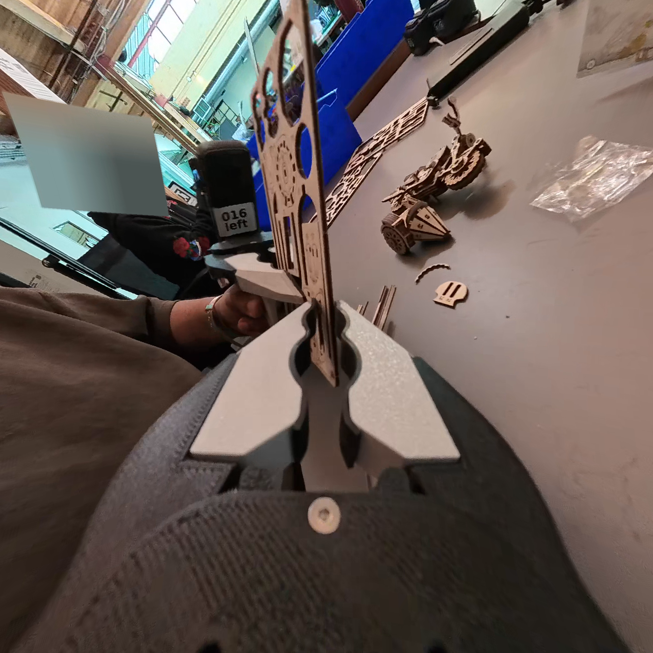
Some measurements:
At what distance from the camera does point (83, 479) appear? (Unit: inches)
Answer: About 8.1in
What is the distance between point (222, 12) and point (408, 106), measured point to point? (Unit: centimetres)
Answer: About 643.5cm
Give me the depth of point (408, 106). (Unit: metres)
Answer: About 0.507m
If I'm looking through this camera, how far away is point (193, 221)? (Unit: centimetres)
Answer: About 123.7cm
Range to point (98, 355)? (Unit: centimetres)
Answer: About 30.2cm
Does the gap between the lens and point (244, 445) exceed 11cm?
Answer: No
